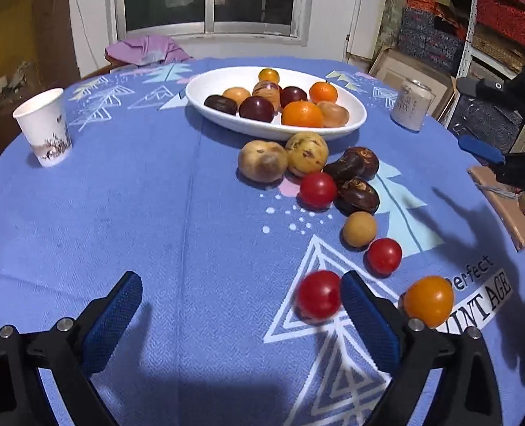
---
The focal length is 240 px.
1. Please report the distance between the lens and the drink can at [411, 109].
13.5 in.
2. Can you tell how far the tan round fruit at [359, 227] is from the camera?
6.7 in.
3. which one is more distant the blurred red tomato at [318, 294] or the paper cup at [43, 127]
The paper cup.
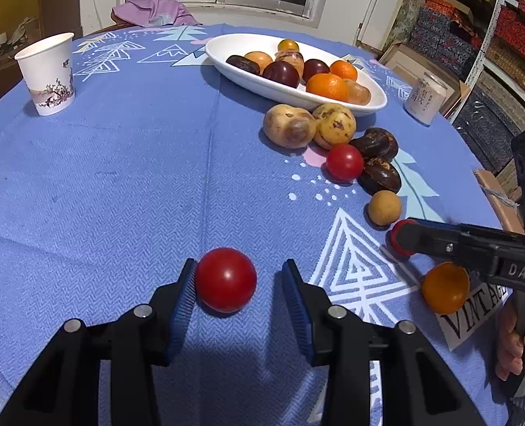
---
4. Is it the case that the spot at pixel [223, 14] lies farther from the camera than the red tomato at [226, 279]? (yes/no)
Yes.
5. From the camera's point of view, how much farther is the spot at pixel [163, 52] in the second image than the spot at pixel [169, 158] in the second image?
5.4 in.
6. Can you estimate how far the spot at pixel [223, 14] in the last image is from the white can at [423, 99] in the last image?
48.6 in.
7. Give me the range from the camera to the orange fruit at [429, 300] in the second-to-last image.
4.9 in.
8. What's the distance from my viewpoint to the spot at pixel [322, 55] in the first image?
51.1 in.
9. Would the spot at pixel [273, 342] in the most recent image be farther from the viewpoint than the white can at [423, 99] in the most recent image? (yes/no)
No.
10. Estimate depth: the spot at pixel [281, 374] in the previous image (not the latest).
4.5 in.
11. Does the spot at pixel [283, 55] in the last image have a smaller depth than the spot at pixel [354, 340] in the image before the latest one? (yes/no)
No.
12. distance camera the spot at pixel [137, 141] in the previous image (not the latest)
10.1 in.
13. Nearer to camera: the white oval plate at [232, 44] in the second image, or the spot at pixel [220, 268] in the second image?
The spot at pixel [220, 268] in the second image.
